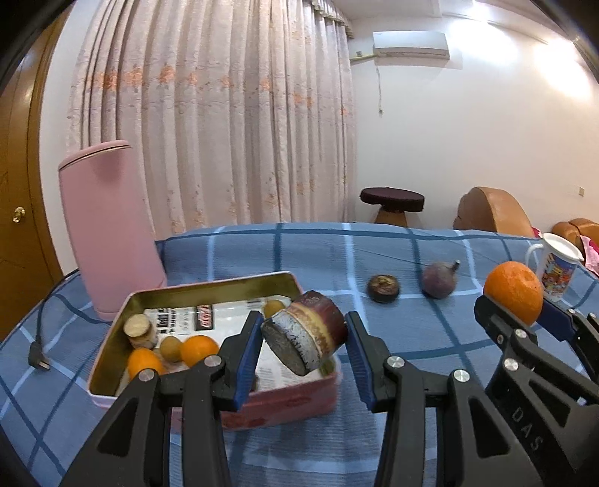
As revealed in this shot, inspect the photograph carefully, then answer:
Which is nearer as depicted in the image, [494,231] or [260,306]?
[260,306]

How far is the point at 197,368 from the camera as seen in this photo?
0.225 feet

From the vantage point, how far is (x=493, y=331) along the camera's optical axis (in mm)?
87

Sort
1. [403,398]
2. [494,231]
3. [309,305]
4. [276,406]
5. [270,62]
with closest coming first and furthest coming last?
[403,398], [309,305], [276,406], [494,231], [270,62]

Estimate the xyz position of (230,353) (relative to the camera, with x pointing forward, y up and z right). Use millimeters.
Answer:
(81, -37, -27)

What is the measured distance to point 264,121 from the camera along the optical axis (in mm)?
1138

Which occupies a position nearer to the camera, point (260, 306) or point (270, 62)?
point (260, 306)

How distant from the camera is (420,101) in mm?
1738

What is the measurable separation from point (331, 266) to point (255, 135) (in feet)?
3.79

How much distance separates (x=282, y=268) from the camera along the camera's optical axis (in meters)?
0.33

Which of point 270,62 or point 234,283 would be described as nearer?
point 234,283

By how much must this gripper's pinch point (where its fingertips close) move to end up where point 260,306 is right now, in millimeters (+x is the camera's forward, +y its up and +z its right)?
(134, -22, -49)

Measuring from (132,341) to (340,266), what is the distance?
0.918 feet

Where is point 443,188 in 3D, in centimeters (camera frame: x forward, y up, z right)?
(202.8, 74.2, 149.6)

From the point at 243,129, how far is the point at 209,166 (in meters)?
0.29

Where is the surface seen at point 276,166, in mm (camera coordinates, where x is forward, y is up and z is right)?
(1404, 596, -160)

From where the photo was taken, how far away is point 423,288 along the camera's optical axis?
0.935ft

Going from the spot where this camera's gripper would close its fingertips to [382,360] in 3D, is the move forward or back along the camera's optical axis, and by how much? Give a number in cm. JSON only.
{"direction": "back", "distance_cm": 5.4}

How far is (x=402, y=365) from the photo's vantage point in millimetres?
71

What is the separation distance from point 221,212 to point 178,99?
63.8 cm

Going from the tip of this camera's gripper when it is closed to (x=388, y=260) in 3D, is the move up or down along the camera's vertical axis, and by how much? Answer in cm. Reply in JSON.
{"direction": "up", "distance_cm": 3.2}

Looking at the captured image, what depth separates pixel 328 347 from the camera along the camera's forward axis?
98mm

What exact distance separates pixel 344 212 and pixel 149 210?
6.427 feet

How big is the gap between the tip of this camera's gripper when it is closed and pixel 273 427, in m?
0.09

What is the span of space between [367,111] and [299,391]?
268.0cm

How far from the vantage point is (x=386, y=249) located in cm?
32.3

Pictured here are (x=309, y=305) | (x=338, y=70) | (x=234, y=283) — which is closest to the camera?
(x=309, y=305)
